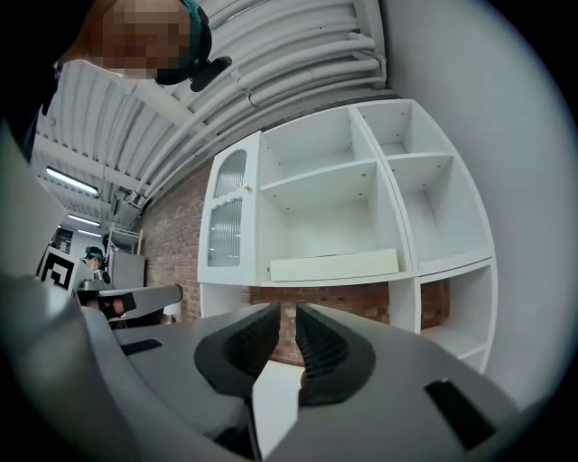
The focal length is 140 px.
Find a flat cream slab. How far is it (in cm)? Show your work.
Pixel: (334, 264)
Endpoints: (332, 255), (335, 279)
Size in pixels = √((335 − 332)² + (279 − 255)²) = 24 px
True size ≈ 5.8 cm
Distance = focal length × true size / size in pixels = 140 × 5.8 / 24 = 33.8 cm
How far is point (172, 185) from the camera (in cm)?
166.5
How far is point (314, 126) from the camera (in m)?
0.52
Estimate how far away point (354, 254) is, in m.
0.30
